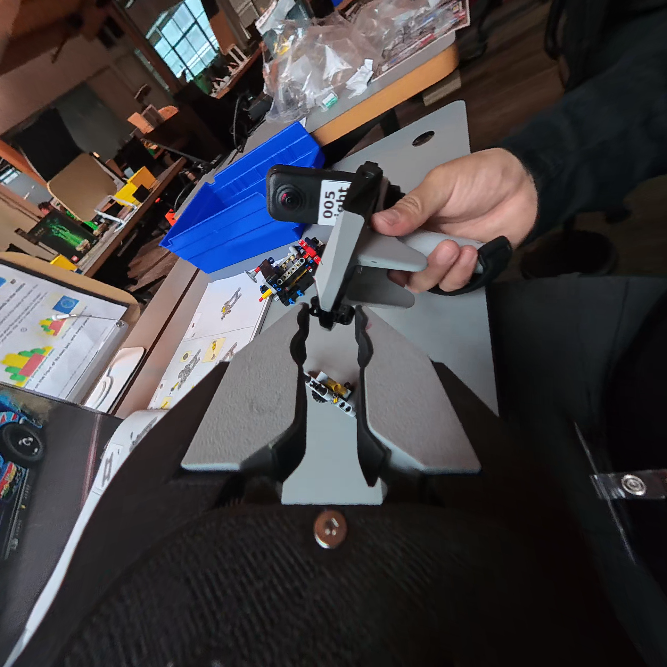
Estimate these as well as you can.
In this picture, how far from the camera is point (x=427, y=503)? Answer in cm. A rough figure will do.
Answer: ~6 centimetres.
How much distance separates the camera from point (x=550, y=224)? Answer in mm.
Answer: ~210 millimetres.
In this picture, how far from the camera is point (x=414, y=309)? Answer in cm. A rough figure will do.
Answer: ~27 centimetres.
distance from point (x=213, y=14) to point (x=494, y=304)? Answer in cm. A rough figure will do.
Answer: ~375 centimetres.
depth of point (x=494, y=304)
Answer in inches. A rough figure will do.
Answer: ~14 inches.
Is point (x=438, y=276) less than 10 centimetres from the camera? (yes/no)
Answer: No.
